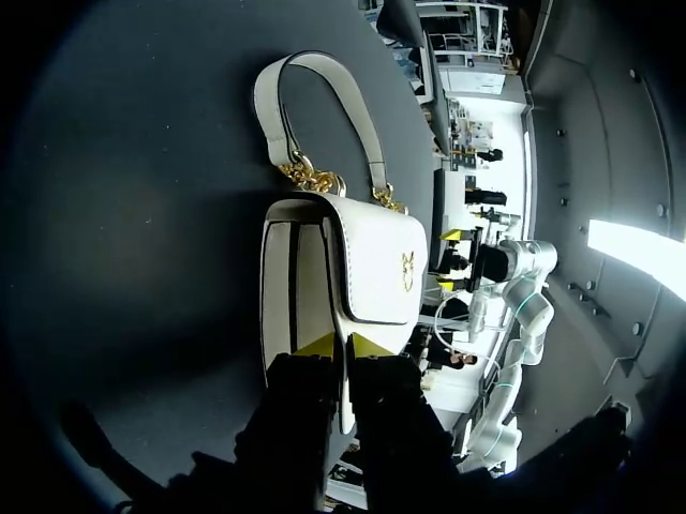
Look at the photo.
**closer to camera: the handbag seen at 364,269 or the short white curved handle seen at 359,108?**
The handbag.

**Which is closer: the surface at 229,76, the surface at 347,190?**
The surface at 229,76.

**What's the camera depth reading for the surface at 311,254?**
117 millimetres.

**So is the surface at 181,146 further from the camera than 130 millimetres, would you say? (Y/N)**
N.

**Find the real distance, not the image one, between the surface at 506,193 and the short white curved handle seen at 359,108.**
5333 millimetres.

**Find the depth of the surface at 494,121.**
3749 millimetres.

